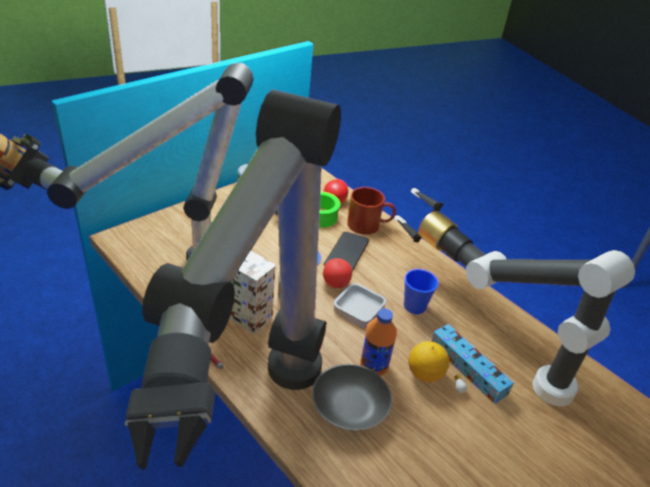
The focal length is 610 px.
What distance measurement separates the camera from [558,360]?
1.203m

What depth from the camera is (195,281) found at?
0.775 m

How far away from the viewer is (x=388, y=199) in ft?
9.465

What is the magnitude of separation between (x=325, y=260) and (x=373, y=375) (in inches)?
14.87

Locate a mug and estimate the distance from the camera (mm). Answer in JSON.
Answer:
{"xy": [367, 215], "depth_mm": 1580}

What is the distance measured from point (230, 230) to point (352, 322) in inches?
25.39

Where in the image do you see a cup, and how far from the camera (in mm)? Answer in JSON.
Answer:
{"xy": [415, 297], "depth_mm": 1365}

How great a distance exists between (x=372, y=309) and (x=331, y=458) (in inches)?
15.38

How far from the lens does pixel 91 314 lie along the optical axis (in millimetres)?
2160

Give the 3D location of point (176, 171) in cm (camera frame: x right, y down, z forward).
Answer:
(-39.2, -18.9, 161.8)

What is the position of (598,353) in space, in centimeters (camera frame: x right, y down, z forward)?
(99.7, 40.1, 223.7)

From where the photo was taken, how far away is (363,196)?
1.646m

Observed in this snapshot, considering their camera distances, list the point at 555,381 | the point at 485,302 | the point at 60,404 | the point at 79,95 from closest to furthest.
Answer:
the point at 555,381
the point at 79,95
the point at 485,302
the point at 60,404

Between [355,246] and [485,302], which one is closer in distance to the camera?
[485,302]

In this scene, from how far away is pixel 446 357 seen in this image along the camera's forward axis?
122.7 centimetres

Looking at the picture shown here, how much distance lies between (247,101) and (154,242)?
1.493 feet

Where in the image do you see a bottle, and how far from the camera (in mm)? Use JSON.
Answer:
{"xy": [379, 342], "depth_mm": 1194}

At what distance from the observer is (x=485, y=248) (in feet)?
8.737

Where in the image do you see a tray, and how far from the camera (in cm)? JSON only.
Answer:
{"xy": [359, 304], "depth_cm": 141.0}

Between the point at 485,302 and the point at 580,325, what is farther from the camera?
the point at 485,302

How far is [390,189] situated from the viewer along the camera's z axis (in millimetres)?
2954
